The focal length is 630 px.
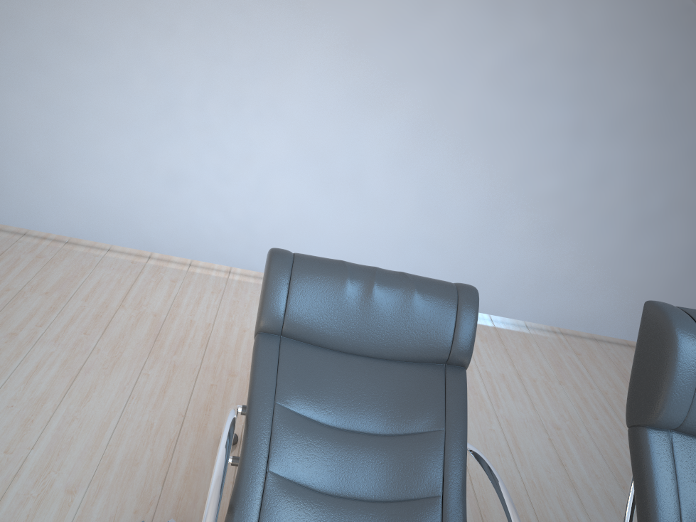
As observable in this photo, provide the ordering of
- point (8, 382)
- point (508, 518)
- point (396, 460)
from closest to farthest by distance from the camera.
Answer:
point (508, 518) < point (396, 460) < point (8, 382)

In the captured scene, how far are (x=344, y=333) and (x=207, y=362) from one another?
123 centimetres

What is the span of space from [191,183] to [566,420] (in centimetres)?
249

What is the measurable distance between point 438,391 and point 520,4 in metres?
2.35

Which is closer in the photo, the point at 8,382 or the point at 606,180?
the point at 8,382

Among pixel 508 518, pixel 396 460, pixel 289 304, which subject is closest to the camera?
pixel 508 518

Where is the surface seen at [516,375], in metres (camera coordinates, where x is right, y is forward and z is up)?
(0.97, 3.61, -0.66)

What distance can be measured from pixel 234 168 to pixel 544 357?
220cm

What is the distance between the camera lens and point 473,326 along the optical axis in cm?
210

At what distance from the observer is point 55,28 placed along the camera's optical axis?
3363 millimetres

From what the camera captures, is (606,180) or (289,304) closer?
(289,304)

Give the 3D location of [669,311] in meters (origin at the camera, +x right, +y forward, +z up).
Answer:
(0.79, 1.55, -0.12)

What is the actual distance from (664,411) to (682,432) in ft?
0.42

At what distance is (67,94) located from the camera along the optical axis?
350 centimetres

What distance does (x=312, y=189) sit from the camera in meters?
3.78

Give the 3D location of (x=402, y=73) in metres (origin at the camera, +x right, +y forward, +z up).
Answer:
(0.30, 3.52, 1.05)

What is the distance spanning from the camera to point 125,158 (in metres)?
3.66

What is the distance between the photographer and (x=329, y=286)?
6.76 ft

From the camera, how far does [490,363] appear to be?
3.67 m

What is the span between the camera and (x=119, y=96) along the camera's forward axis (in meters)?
3.52

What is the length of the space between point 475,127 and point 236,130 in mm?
1382

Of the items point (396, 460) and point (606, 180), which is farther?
point (606, 180)

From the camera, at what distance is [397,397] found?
201 centimetres
